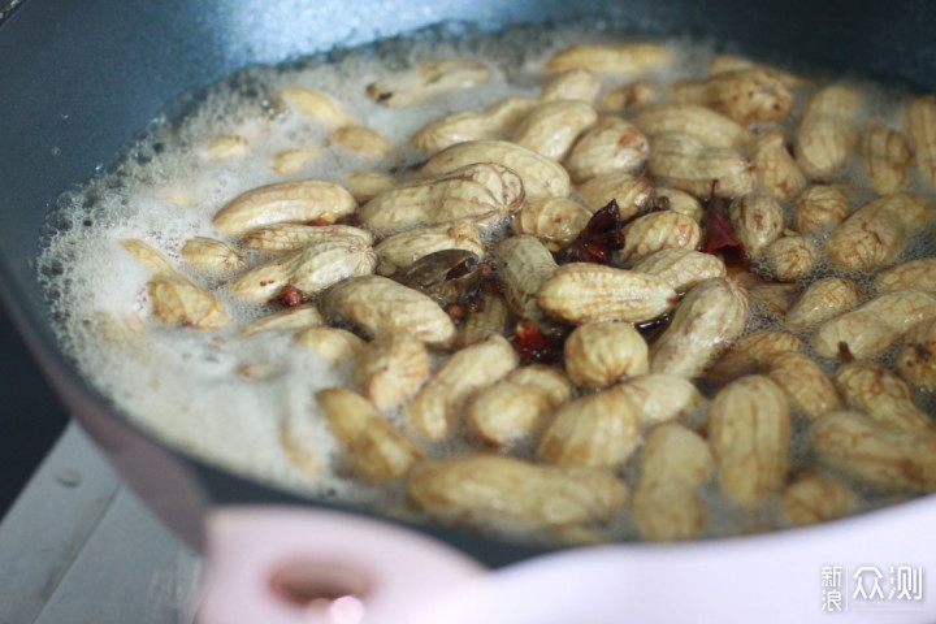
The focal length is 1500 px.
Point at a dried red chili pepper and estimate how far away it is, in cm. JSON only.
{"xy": [722, 235], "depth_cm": 36.4}
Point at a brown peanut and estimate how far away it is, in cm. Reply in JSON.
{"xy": [514, 492], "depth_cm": 28.4}
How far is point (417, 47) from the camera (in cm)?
44.7
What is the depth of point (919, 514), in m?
0.25
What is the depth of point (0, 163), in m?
0.33
